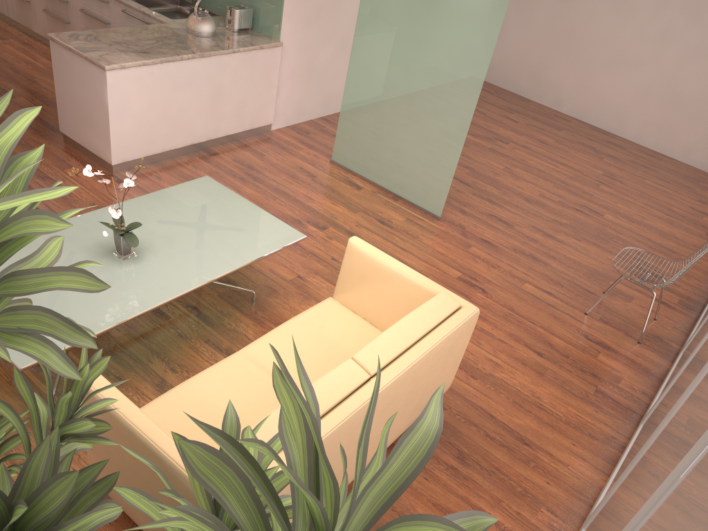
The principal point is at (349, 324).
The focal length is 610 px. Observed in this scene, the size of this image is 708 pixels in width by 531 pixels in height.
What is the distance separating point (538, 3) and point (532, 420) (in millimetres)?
7054

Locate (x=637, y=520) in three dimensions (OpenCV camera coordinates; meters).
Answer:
(0.79, 0.53, 1.67)

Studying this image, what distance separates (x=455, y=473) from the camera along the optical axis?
3353 mm

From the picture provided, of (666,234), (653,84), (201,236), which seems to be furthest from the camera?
(653,84)

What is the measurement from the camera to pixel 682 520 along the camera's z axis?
1212 mm

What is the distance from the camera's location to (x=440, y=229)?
546cm

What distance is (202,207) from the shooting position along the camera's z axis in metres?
3.91

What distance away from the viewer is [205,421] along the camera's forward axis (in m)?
2.76

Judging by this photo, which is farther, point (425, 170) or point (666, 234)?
point (666, 234)

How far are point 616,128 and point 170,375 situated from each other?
7.54 meters

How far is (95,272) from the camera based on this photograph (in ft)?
10.5

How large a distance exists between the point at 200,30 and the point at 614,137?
5822 millimetres

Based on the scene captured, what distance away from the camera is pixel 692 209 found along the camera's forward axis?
694 centimetres

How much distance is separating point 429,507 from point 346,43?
5357 millimetres

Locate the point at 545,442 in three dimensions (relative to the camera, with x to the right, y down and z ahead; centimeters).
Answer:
(117, 71, 367)

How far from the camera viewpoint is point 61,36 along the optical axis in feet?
15.9

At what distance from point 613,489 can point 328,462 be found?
2480 mm

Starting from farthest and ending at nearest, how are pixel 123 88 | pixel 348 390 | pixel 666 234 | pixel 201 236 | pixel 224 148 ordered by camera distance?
1. pixel 666 234
2. pixel 224 148
3. pixel 123 88
4. pixel 201 236
5. pixel 348 390

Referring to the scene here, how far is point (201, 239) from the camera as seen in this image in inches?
143

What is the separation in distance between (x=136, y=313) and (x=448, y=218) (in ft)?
11.2

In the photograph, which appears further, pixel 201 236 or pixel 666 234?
pixel 666 234

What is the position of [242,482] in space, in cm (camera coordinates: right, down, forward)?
(-18, 27, 105)
